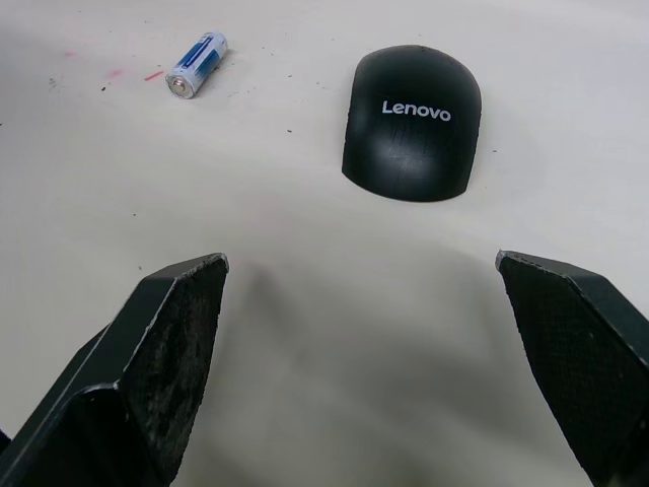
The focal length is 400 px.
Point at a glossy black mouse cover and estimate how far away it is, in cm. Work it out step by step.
Location: (411, 122)
Opposite edges: (348, 114), (477, 132)
Size in pixels = √((477 - 348)² + (132 - 114)²) = 130 px
Physical size ≈ 5.0 cm
Depth = focal length × physical size / size in pixels = 400 × 5.0 / 130 = 15.4 cm
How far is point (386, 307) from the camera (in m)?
0.112
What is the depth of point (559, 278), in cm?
7.4
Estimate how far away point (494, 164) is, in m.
0.156
